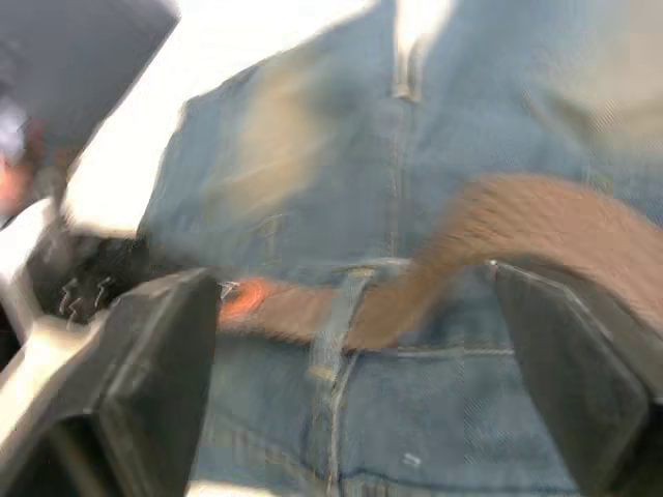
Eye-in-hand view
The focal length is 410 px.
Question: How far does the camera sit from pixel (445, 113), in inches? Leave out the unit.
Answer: 9.9

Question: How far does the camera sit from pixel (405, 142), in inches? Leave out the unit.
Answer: 10.2

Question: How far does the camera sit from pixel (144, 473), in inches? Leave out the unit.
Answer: 2.4

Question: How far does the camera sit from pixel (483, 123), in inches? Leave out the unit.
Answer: 9.3

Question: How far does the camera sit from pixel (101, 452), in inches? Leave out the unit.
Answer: 2.3

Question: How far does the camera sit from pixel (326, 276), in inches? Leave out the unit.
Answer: 8.7

